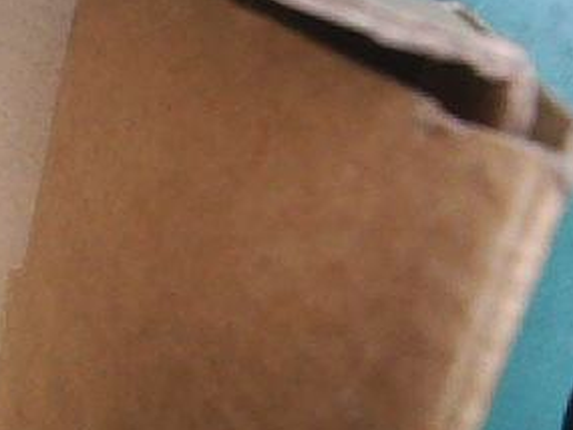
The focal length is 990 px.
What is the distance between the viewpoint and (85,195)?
15.7 cm

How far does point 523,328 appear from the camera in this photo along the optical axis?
0.183m

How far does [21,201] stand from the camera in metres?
0.185

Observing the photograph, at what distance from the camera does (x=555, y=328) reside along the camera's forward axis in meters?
0.183

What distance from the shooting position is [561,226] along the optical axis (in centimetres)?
17.7

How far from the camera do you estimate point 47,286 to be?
17.0 centimetres

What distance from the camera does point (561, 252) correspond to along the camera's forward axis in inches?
7.03

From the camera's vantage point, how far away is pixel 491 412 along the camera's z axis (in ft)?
0.618

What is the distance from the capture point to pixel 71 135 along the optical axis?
16.9 cm
